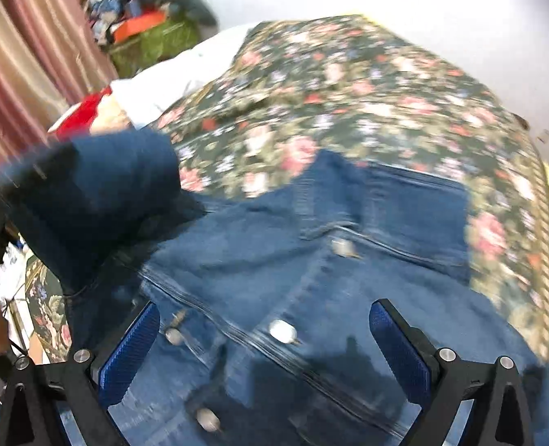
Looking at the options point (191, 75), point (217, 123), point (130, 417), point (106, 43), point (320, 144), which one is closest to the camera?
point (130, 417)

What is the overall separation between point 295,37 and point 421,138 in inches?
16.74

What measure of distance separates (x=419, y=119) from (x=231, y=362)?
1.203 feet

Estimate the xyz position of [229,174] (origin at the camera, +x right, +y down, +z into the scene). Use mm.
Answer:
(-62, -68, 344)

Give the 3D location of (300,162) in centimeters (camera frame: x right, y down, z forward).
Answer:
(3.3, -7.6, 31.1)

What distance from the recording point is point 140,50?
1.021m

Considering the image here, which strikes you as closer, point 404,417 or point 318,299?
point 404,417

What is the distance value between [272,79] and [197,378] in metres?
0.494

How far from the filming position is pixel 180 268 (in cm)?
26.1

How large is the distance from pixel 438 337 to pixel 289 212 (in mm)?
192

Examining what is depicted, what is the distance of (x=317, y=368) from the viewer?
0.171 m

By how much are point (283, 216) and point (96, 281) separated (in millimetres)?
247

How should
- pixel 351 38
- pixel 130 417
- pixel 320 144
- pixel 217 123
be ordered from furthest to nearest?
pixel 351 38 > pixel 217 123 > pixel 320 144 > pixel 130 417

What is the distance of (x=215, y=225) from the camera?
28.1cm

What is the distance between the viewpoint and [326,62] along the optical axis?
1.402ft

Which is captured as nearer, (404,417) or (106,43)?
(404,417)

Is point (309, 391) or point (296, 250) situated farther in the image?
point (296, 250)

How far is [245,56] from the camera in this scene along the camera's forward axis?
466mm

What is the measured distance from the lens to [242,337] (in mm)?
200

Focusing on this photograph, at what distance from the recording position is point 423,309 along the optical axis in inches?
7.10

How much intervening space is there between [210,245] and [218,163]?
0.142 m

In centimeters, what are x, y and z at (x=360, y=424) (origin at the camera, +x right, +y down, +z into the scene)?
(6.8, 15.2, 13.6)

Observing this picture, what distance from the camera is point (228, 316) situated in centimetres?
22.3
